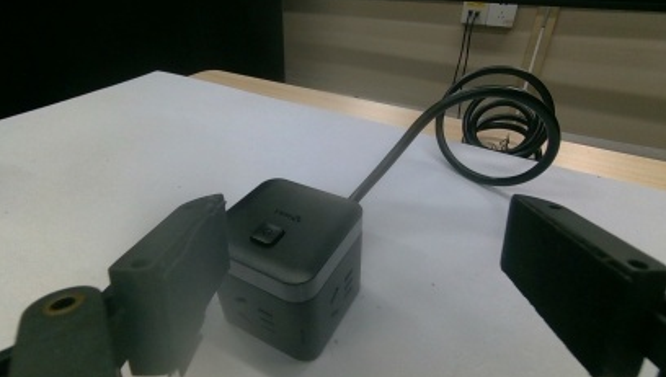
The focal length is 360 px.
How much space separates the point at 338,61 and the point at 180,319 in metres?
1.586

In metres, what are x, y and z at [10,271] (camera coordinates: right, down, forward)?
(-0.200, 0.052, 0.218)

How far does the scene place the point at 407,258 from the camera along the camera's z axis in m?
0.220

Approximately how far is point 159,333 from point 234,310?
0.367ft

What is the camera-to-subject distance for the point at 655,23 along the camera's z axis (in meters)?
1.028

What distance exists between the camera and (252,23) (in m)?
1.097

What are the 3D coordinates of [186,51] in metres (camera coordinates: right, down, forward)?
(-0.375, -0.353, 0.909)

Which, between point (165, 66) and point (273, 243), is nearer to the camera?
point (273, 243)

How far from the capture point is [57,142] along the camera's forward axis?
1.183ft

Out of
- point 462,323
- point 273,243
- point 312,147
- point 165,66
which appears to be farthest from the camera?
point 165,66

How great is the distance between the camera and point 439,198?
270mm

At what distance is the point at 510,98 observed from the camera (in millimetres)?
212

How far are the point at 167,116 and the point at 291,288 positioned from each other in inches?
13.53

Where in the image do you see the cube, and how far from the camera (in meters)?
(293, 260), 0.143 meters

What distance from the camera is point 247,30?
108.4cm

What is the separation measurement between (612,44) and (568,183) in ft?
3.761

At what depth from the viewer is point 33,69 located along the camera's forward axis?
0.638m

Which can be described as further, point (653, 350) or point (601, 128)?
point (601, 128)
